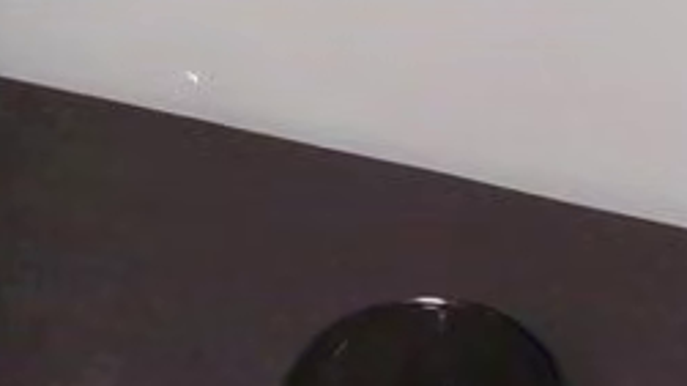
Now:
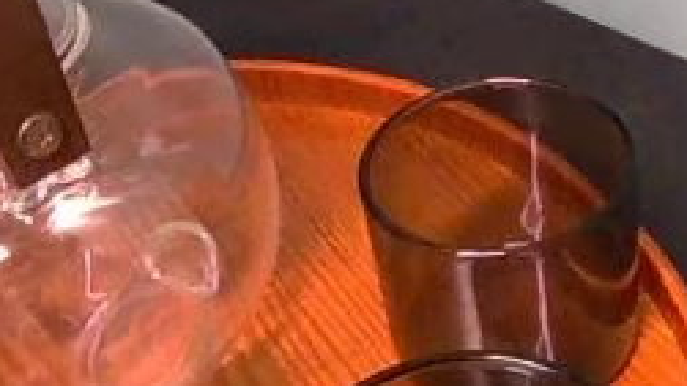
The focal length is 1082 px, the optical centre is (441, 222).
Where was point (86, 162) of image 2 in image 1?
out of view
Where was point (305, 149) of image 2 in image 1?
out of view
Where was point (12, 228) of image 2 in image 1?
out of view
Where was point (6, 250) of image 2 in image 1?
out of view
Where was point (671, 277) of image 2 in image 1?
out of view
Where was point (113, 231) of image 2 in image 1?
out of view
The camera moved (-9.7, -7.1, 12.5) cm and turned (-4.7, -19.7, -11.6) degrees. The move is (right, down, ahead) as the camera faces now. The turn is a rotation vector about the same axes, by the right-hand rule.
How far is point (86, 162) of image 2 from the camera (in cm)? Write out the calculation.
Same point in image 1: out of view, so can't triangulate
Estimated depth ~ 23.8 cm
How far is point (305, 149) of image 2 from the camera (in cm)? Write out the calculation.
Same point in image 1: out of view, so can't triangulate
Estimated depth ~ 36.8 cm
